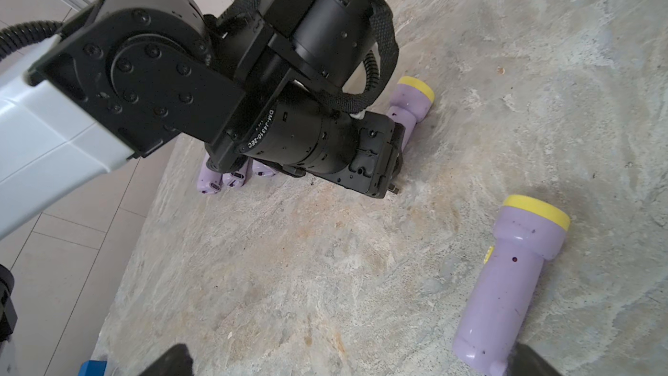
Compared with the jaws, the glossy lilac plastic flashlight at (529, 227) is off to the right.
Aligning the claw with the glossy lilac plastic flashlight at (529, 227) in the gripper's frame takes 133 millimetres right and 48 millimetres down.
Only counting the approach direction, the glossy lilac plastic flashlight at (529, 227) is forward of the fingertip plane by 131 millimetres.
